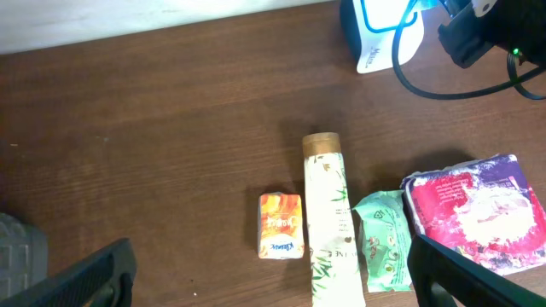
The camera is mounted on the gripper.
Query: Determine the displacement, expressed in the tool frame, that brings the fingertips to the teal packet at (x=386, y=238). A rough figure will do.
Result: You'd move 5 in to the right, 6 in down and 7 in forward.
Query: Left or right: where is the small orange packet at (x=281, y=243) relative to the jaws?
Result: Should be right.
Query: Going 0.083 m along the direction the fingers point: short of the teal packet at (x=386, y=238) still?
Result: yes
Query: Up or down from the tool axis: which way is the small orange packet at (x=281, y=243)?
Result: Move the gripper down.
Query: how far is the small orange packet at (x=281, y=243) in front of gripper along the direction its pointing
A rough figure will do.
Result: The small orange packet at (x=281, y=243): 7 in.
